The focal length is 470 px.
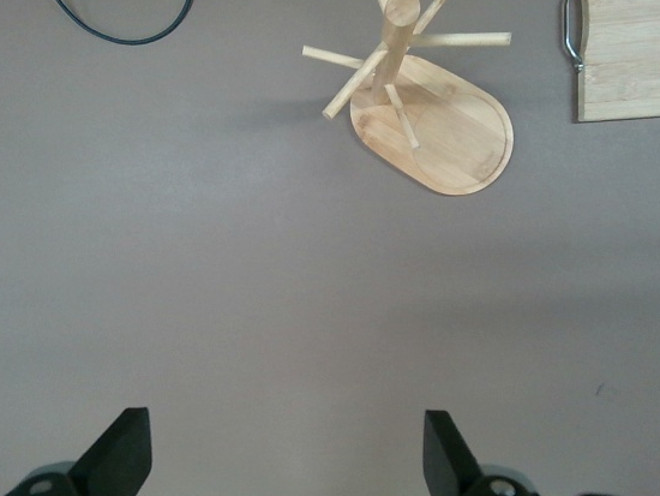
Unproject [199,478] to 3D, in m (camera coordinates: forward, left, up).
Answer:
(0.679, 0.195, -0.346)

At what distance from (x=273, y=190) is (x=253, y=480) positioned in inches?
16.81

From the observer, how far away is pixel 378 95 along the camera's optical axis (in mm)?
581

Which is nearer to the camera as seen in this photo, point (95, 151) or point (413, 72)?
point (413, 72)

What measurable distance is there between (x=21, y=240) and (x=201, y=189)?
28.0 centimetres

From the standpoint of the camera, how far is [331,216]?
0.63m

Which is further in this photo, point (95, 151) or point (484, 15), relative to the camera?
point (95, 151)

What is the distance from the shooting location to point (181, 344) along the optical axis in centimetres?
65.9

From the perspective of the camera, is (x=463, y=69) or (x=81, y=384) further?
(x=81, y=384)

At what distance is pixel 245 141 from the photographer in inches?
24.71

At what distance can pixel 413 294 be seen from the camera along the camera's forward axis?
25.04 inches

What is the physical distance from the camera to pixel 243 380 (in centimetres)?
66.0

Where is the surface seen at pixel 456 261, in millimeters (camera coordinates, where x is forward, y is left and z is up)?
(629, -169, -18)

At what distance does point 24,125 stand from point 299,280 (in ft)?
1.46

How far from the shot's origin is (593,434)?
2.105ft

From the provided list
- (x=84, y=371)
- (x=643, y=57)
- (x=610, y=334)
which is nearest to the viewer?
(x=643, y=57)

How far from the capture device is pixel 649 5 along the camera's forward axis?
57.1 centimetres

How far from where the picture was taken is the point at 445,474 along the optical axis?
123 millimetres

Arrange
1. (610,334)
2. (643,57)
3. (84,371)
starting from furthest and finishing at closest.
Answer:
(84,371)
(610,334)
(643,57)

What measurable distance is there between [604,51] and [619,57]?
0.02 meters

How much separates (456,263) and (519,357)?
156 mm

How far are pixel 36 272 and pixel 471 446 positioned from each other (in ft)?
2.21

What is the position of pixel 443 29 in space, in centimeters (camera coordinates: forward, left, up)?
(60.1, -14.4, 27.8)
